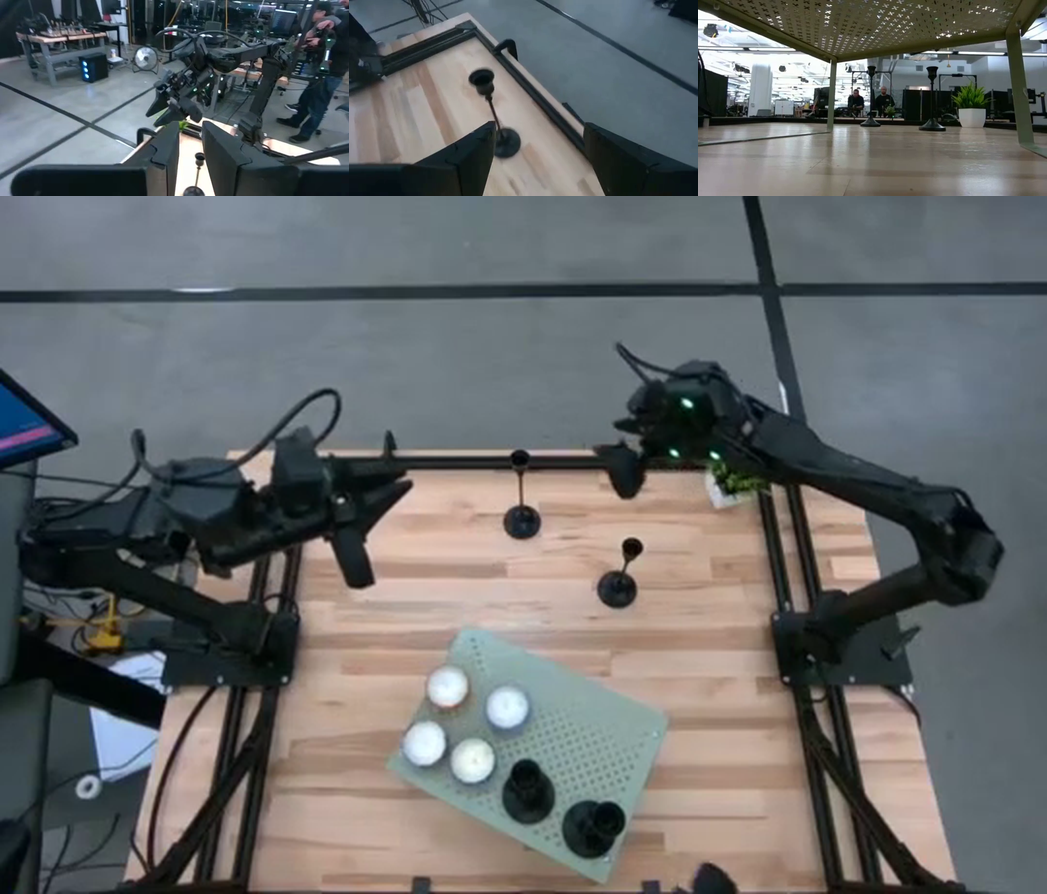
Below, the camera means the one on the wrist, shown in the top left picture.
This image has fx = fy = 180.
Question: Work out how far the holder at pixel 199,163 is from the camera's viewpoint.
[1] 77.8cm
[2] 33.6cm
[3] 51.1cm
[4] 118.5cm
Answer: 3

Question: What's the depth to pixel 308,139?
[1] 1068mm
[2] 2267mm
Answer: 2

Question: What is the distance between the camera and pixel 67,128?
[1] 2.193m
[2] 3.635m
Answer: 1

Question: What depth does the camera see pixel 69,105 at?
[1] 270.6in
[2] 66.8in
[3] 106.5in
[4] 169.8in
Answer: 3

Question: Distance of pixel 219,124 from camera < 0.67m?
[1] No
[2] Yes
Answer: 1

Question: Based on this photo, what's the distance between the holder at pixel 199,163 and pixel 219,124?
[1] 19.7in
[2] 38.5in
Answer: 1

